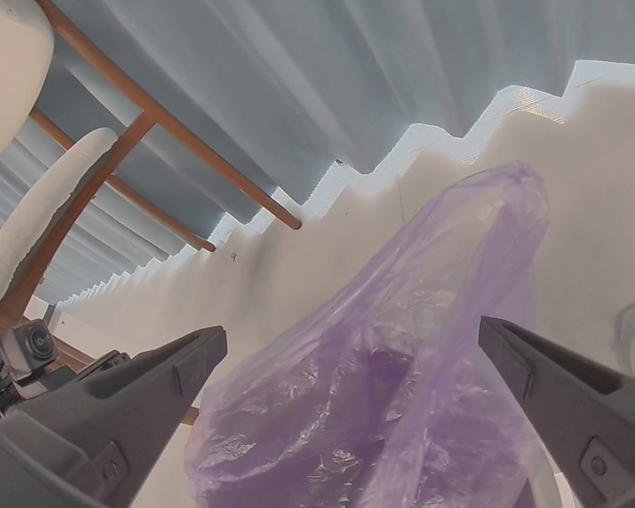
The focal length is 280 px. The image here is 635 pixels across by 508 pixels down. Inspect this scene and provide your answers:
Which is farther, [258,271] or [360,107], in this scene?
[258,271]

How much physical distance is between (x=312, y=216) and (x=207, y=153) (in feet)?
0.90

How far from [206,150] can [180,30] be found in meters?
0.22

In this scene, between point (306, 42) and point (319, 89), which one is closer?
point (306, 42)

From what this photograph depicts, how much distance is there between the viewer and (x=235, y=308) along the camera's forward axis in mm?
664

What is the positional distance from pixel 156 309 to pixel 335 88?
3.006 ft

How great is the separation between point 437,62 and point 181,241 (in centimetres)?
89.1

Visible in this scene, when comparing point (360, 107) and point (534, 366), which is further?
point (360, 107)

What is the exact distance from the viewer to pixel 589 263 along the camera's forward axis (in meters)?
0.26

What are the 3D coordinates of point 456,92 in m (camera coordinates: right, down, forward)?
(0.230, -0.262, 0.375)

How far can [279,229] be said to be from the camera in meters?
0.71

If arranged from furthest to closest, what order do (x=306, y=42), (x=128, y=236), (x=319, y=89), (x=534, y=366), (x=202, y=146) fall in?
(x=128, y=236)
(x=202, y=146)
(x=319, y=89)
(x=306, y=42)
(x=534, y=366)

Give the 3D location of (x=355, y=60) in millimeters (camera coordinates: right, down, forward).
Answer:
(59, -325, 397)

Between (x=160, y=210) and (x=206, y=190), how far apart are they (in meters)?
0.17

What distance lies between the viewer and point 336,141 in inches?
19.90

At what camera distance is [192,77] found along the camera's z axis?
0.41 meters

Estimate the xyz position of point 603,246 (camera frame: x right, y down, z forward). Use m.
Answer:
(0.366, 0.012, 0.253)

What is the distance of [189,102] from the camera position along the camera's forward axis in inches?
17.73

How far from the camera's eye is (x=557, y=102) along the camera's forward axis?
0.36m

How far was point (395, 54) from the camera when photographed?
0.38m

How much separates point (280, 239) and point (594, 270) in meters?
0.62

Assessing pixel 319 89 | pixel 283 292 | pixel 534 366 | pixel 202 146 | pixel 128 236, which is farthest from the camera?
pixel 128 236

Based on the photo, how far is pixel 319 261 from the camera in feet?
1.88
